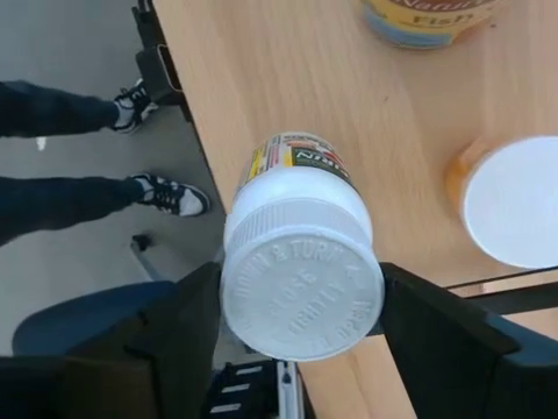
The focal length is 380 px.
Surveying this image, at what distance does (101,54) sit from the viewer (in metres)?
1.200

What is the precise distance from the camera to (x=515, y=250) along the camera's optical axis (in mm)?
129

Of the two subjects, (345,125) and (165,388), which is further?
(345,125)

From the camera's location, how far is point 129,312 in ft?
2.567

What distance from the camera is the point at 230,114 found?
8.32 inches

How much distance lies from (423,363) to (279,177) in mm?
63

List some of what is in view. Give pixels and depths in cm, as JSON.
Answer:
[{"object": "white-capped bottle", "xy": [298, 290], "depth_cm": 9.7}]

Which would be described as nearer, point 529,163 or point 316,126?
point 529,163

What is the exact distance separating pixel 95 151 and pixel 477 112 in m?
1.323

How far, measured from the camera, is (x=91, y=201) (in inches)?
35.56

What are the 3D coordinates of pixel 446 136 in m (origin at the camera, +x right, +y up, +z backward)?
(0.081, 0.035, -0.184)

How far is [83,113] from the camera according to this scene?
3.498 feet

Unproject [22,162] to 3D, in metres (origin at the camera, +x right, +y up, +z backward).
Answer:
(-0.958, 0.176, -1.365)

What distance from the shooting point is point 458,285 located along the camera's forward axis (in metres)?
0.195

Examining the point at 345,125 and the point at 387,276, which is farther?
the point at 345,125

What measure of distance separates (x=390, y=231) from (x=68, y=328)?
900 millimetres

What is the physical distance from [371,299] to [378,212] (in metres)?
0.108

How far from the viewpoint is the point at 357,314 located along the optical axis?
99 mm
